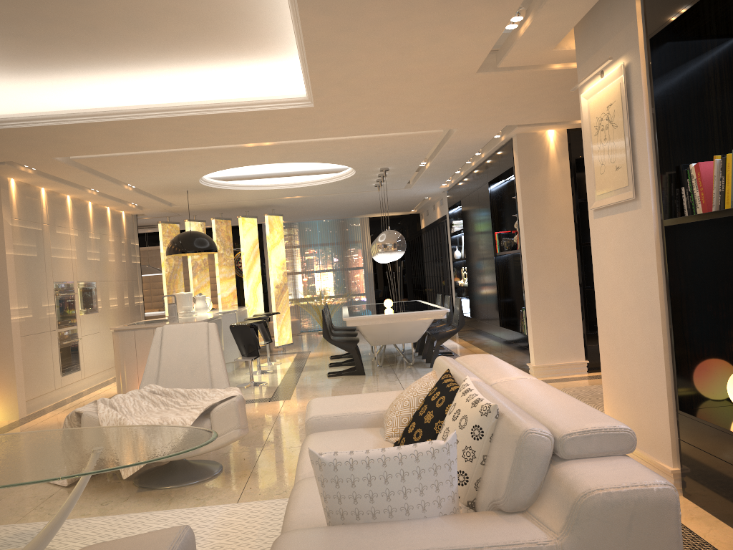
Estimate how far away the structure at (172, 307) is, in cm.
768.9
